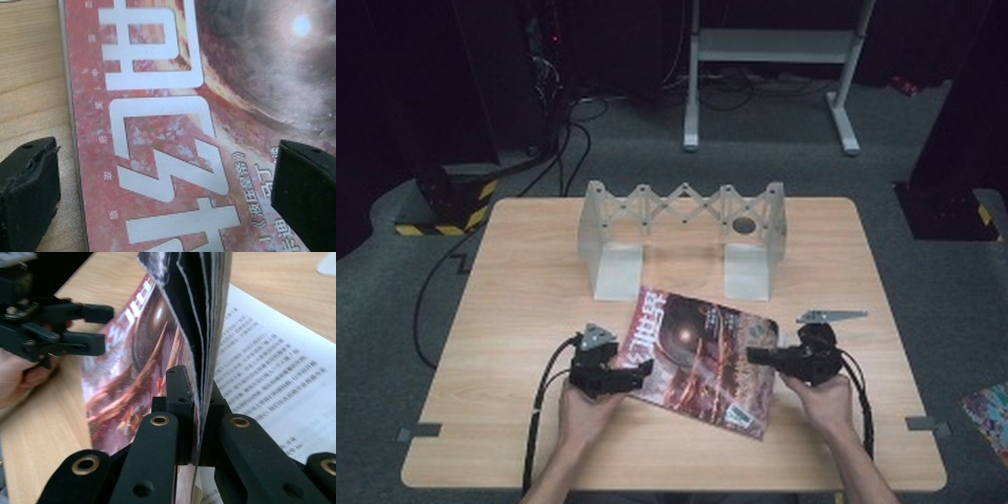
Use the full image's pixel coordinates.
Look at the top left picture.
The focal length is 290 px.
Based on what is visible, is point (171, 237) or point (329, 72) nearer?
point (171, 237)

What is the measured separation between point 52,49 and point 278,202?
11.5 cm

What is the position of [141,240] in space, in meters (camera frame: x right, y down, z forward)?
(-0.008, 0.033, 0.084)

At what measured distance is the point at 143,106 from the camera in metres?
0.102

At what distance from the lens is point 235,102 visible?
0.119 meters

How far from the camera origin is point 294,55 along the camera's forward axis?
5.64 inches

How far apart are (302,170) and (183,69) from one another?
0.056 meters

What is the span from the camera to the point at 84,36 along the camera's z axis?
10.4 cm

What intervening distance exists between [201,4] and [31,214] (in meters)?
0.109

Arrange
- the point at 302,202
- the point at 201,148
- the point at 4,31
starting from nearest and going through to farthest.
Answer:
the point at 302,202, the point at 201,148, the point at 4,31

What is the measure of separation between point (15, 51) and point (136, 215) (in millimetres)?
94

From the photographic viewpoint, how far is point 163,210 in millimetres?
91

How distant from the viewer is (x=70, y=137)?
112 mm

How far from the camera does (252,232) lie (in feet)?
0.317

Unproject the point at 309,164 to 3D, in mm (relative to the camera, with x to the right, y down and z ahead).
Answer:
(37, 10, 81)

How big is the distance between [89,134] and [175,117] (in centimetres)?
3.1

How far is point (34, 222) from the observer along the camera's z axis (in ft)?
0.225

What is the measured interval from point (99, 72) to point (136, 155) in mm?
32

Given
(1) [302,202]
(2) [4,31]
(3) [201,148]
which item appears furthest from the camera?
(2) [4,31]

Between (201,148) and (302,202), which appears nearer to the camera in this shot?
(302,202)

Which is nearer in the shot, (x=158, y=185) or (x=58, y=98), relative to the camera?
(x=158, y=185)

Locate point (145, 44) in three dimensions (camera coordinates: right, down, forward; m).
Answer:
(-0.009, -0.031, 0.112)

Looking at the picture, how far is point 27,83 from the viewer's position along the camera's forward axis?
12.0 cm
